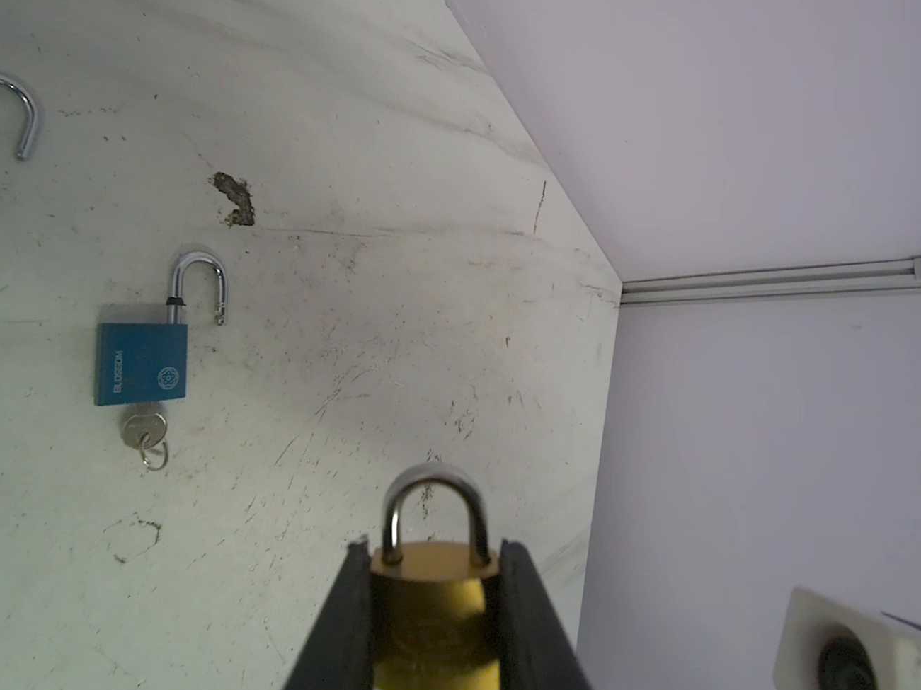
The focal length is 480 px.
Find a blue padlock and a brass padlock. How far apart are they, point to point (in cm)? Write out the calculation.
Blue padlock: at (142, 352), depth ~ 22.3 cm
Brass padlock: at (435, 582), depth ~ 7.9 cm
Offset across the image ~ 13.9 cm
Depth offset = 22.3 - 7.9 = 14.4 cm
Total distance = sqrt(offset across the image**2 + depth offset**2) = sqrt(13.9**2 + 14.4**2) = 20.0 cm
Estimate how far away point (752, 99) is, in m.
0.468
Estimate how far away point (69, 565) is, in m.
0.209
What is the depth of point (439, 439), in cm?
40.5
